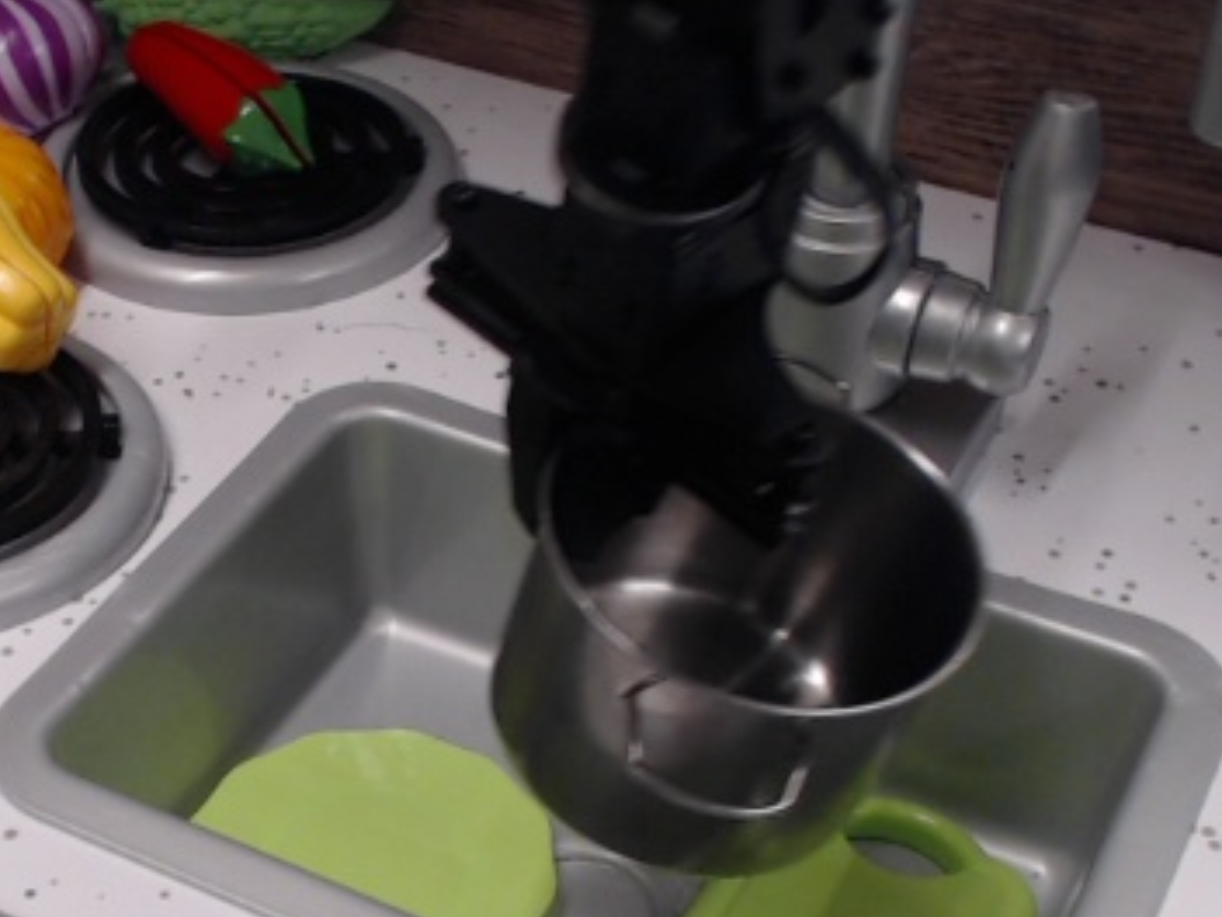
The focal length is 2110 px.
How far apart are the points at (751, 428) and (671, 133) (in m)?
0.07
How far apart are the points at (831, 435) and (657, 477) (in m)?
0.04
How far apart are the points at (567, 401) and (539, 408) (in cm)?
0.6
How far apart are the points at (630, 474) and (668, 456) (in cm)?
0.9
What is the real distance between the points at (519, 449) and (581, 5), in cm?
10.8
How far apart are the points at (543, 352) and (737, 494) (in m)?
0.05
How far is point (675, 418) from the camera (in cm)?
43.2
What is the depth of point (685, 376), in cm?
42.1
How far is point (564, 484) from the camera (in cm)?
48.1
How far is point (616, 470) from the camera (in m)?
0.44
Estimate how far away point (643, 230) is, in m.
0.39
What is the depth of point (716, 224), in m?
0.39
